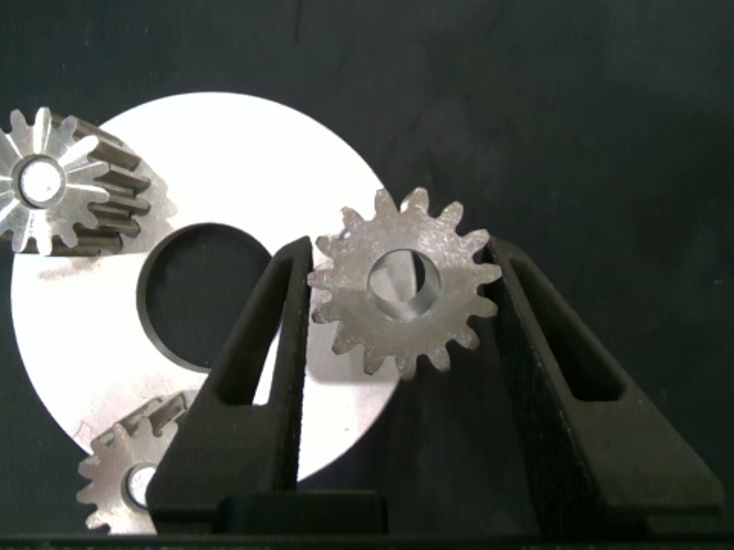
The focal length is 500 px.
Prompt: Let me know the depth of the disc at 251,153. Measure in cm.
Response: 16.2

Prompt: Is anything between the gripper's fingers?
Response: Yes, a metal gear is between them.

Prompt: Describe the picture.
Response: A black two-fingered gripper holds a metal gear above a pale round plate with a central hole, where two other gears sit on a dark surface.

Prompt: Estimate depth: the point at 364,480. Measure in cm.
Response: 17.6

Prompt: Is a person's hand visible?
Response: No, no hand is visible.

